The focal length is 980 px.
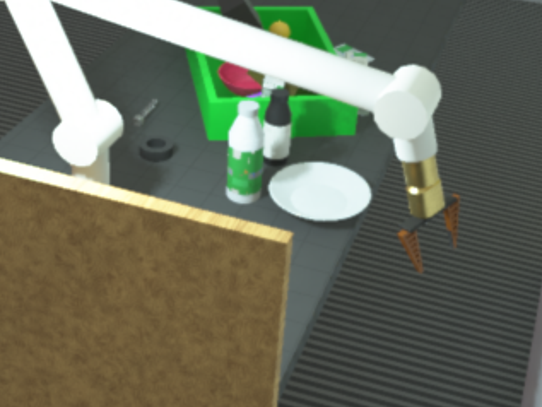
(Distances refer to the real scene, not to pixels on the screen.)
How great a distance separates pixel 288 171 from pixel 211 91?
21.0 cm

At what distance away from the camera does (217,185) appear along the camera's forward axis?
5.260ft

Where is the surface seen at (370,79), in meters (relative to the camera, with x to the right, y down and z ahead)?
(0.119, -0.150, 1.177)

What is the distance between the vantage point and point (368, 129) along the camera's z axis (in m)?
1.780

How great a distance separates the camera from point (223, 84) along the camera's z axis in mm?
1871

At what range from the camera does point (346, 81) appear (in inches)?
46.56

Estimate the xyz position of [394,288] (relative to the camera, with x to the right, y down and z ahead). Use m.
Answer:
(0.329, 0.226, 2.621)

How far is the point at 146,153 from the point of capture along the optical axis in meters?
1.642

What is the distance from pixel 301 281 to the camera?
1.419 meters

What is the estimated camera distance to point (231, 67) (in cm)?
187.1

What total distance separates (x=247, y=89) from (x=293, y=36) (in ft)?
0.975

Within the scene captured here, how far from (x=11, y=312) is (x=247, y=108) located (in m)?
0.459

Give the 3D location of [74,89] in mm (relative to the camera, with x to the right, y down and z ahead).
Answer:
(-262, -154, 1368)

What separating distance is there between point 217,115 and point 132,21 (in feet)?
1.456

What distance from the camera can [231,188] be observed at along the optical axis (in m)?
1.561

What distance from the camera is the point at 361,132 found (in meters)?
1.768
